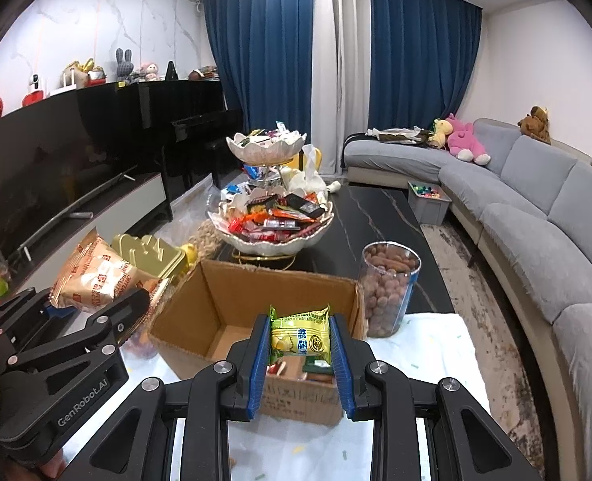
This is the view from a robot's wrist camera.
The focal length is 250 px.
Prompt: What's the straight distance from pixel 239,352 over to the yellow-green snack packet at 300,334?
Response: 3.3 cm.

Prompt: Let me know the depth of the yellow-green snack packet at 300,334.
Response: 11.1 cm.

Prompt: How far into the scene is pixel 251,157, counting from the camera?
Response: 54.0 cm.

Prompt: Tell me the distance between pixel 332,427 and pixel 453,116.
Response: 279.5 cm.

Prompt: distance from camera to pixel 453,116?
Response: 194.8 cm.

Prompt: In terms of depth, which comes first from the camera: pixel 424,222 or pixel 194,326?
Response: Pixel 194,326.

